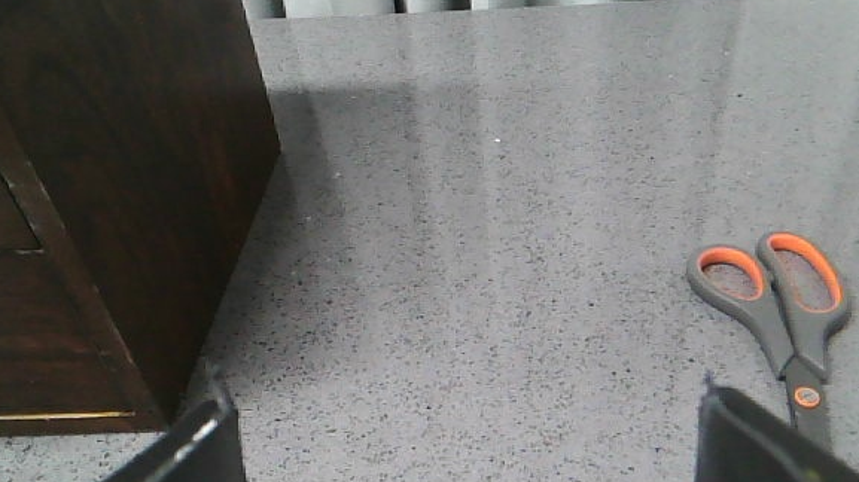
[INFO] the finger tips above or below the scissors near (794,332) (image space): Below
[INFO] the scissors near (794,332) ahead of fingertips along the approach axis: 223 mm
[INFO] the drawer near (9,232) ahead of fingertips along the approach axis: 159 mm
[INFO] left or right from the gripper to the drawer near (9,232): Left
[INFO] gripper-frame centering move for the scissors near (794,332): Right 162 mm, down 96 mm
